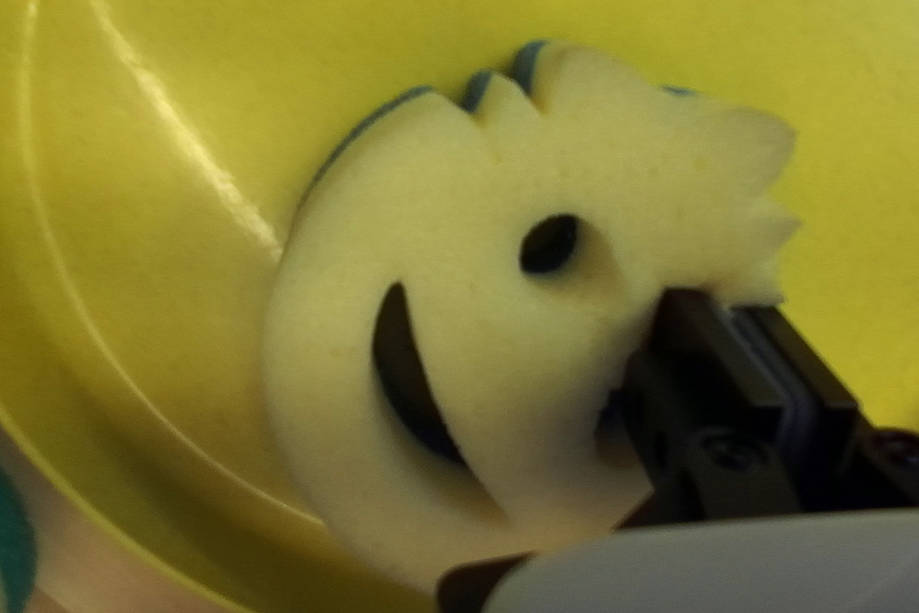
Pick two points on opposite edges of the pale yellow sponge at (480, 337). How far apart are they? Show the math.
Physical size ≈ 10.5 cm
Endpoints: (343, 540), (653, 84)
Size in pixels = √((653 − 343)² + (540 − 84)²) = 551 px
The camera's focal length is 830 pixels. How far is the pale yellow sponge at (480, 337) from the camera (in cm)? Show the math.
Distance = focal length × physical size ÷ size in pixels = 830 × 10.5 ÷ 551 = 15.8 cm
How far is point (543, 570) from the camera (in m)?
0.077
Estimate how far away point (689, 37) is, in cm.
16.4
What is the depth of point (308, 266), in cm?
15.5
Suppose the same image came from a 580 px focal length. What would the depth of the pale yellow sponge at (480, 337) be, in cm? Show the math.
Distance = focal length × physical size ÷ size in pixels = 580 × 10.5 ÷ 551 = 11.1 cm
